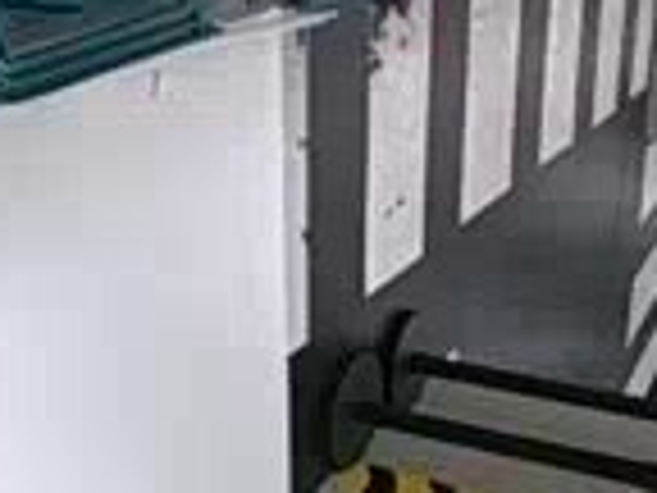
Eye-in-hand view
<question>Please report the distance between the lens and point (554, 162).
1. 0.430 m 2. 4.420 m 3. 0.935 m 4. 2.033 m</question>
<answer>2</answer>
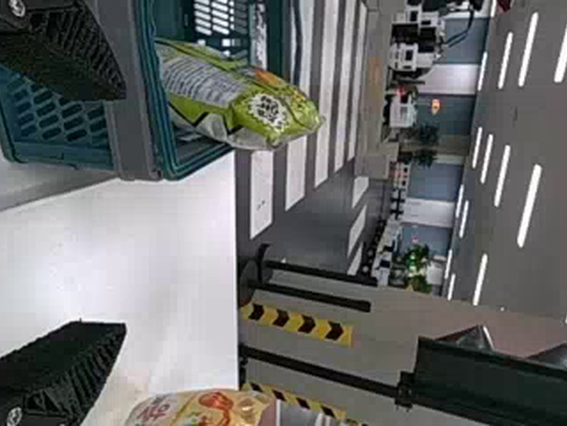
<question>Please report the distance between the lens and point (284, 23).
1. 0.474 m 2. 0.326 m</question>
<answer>1</answer>
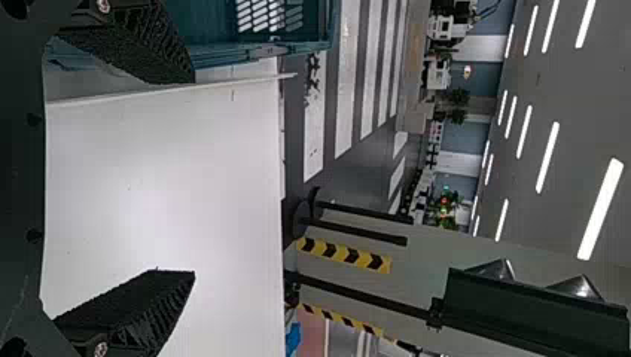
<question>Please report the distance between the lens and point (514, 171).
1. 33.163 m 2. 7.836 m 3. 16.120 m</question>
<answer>2</answer>
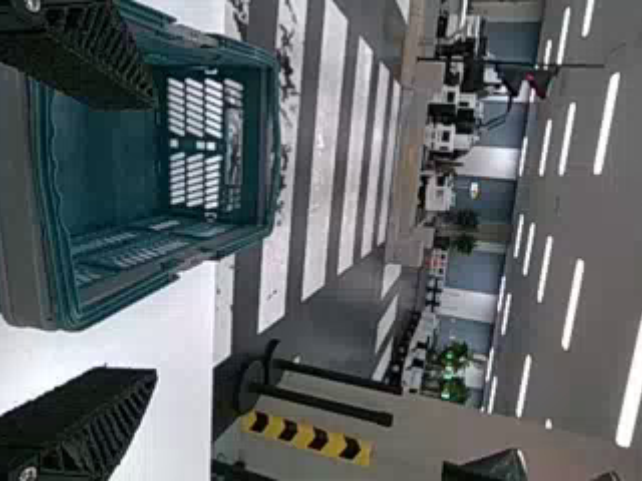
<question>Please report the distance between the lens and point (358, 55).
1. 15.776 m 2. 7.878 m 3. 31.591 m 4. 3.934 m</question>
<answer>4</answer>
